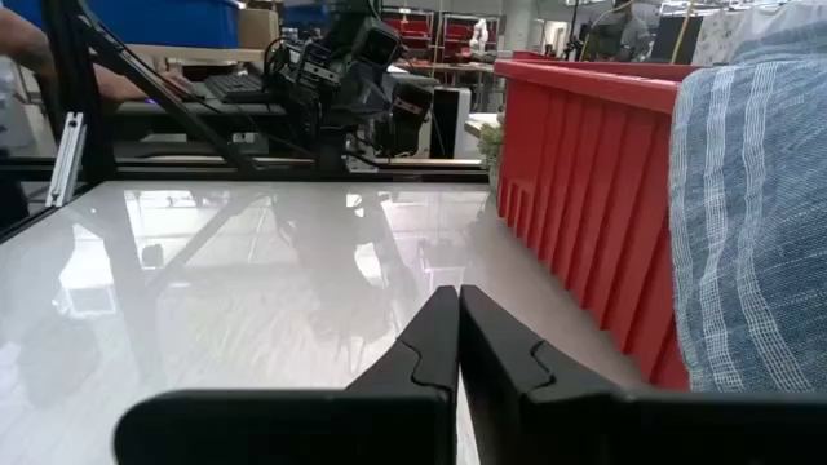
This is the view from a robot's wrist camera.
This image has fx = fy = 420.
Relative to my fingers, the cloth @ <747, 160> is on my right.
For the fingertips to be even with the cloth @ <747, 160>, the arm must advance 7.2 cm.
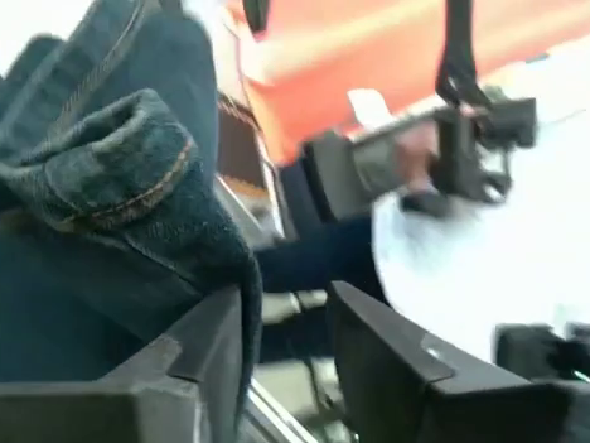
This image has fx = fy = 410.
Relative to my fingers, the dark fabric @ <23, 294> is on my left.
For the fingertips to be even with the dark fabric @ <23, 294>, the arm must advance 10.5 cm.
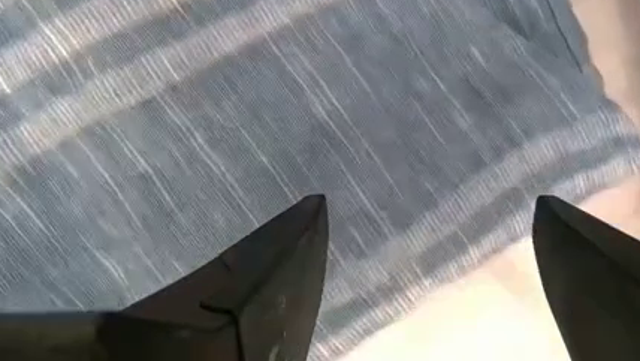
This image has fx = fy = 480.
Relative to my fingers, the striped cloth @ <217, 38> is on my left.
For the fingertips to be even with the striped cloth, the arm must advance 4.2 cm.
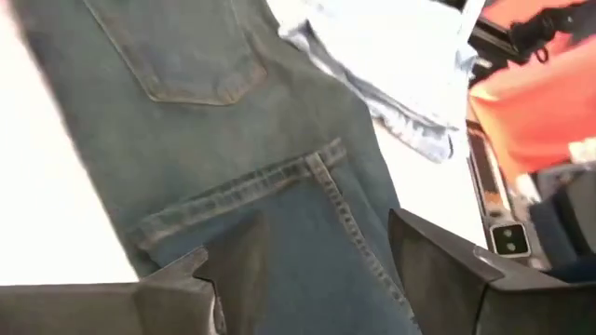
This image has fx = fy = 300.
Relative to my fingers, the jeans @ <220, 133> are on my left.
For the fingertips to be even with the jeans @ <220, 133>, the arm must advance 17.9 cm.
